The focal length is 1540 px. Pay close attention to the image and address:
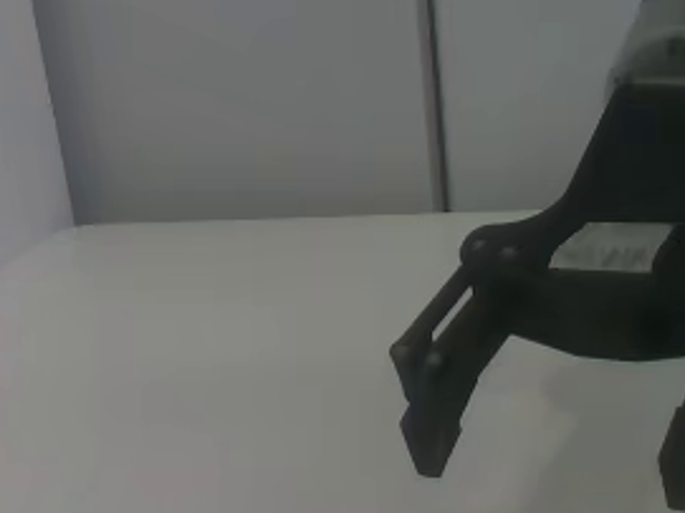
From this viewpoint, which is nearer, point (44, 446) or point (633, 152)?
point (633, 152)

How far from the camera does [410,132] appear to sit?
2.925 feet

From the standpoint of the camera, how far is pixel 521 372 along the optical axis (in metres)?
0.645

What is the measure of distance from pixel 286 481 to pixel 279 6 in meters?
0.387

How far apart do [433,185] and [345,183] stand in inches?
2.11

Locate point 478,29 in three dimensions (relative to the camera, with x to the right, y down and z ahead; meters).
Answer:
(0.076, -0.128, 0.860)

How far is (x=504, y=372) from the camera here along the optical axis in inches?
25.50

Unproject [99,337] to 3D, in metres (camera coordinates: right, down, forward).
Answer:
(-0.116, 0.039, 0.750)

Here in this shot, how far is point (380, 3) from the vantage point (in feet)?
2.855

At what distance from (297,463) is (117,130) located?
402 millimetres

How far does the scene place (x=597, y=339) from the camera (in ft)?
1.394

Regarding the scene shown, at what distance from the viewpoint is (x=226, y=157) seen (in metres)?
0.929

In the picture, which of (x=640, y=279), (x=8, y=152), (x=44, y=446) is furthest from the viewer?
(x=8, y=152)

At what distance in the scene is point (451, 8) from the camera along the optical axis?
2.822ft

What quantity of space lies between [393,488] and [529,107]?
363 mm

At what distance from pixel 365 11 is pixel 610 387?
0.333m

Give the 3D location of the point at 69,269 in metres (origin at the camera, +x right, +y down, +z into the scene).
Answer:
(-0.150, 0.007, 0.864)

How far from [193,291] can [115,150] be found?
18.1 centimetres

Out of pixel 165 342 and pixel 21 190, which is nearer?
pixel 165 342

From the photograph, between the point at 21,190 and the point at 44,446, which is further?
the point at 21,190

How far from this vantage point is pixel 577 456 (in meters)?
0.565

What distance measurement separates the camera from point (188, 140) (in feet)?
3.056

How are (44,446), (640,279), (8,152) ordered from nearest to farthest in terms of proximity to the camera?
(640,279)
(44,446)
(8,152)
